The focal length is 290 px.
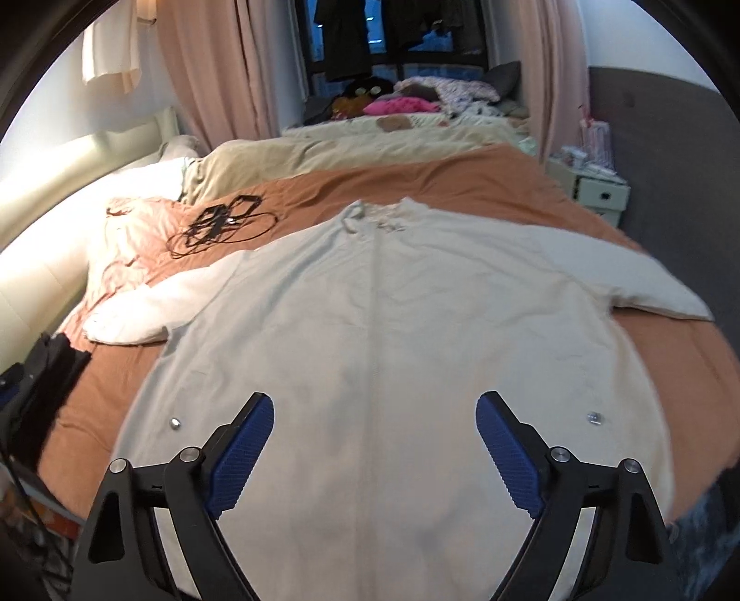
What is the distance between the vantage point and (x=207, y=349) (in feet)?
1.19

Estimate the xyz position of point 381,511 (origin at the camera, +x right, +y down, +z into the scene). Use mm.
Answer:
(7, 150, 186)

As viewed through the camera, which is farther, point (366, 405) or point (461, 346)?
point (461, 346)

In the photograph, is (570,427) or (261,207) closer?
(570,427)

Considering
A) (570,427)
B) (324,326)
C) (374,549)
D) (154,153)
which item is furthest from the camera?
(154,153)

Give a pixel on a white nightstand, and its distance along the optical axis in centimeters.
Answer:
(597, 194), 104.5 centimeters

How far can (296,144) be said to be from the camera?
1.02m

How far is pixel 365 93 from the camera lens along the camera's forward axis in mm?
1620

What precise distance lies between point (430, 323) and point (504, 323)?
0.314 feet

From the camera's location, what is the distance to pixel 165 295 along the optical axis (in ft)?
1.71

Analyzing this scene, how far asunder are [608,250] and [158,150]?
2.04 meters

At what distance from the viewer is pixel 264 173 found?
0.97m

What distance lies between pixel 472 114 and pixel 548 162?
53.9cm

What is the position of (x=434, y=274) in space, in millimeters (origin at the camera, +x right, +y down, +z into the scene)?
(98, -69, 439)

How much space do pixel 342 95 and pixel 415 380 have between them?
2222 millimetres

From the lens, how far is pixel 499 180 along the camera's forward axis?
2.269ft

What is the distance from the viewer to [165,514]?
0.583ft

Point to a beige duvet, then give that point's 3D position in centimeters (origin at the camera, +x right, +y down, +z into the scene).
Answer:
(324, 152), at (-19.3, -66.3, 99.3)

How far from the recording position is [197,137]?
1.22 metres

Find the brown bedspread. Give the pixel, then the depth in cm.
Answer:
[486,185], 69.4 cm

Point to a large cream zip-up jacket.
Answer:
[379,333]
